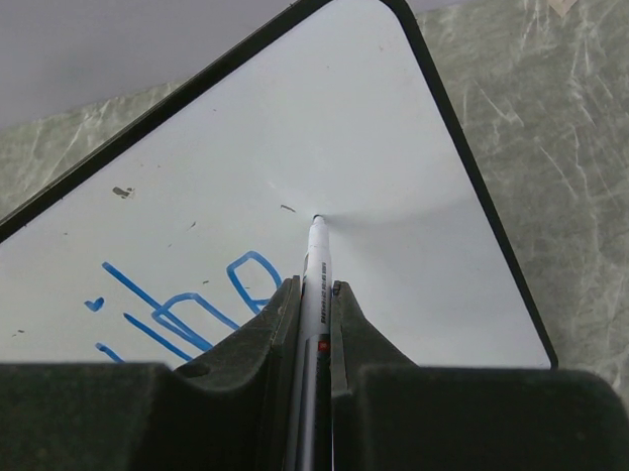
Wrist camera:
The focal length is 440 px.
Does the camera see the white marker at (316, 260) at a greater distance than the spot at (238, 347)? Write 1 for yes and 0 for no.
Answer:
1
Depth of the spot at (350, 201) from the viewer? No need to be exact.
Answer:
Roughly 18 centimetres.
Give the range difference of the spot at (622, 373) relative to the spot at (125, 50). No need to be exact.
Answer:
Roughly -18 centimetres.
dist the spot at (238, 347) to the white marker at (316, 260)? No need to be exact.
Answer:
Roughly 6 centimetres.
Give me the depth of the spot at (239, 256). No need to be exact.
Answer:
Roughly 19 centimetres.
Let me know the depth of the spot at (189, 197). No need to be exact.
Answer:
Roughly 17 centimetres.
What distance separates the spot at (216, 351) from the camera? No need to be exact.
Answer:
Roughly 9 centimetres.
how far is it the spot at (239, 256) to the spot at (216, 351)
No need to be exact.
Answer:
Roughly 10 centimetres.
